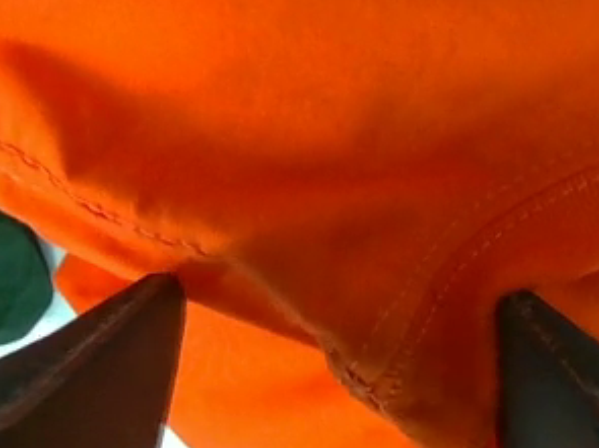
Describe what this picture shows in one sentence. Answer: A close-up of bright orange fabric with stitched seams, with dark gripper fingers at the lower left and lower right and a dark green object at the left edge.
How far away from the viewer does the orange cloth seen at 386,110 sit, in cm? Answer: I'd say 12.6 cm.
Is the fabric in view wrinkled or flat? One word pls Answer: Wrinkled
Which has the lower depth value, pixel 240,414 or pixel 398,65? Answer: Pixel 398,65 is nearer the lens.
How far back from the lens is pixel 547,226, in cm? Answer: 12.8 cm.
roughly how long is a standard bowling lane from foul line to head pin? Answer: About 60 feet (18.3 m)
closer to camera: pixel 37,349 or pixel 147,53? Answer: Closer: pixel 37,349
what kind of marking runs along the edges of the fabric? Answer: Lines of stitching run along its edges.
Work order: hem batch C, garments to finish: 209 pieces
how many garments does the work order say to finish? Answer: The work order says to finish 209 pieces.
